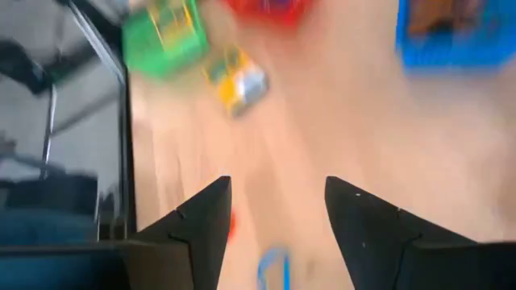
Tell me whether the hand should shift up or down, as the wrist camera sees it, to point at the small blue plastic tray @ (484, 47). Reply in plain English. The answer is up.
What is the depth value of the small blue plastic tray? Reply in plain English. Approximately 24.8 centimeters.
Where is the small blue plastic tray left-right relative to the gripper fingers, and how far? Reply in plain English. Looks like 20.7 centimeters right.
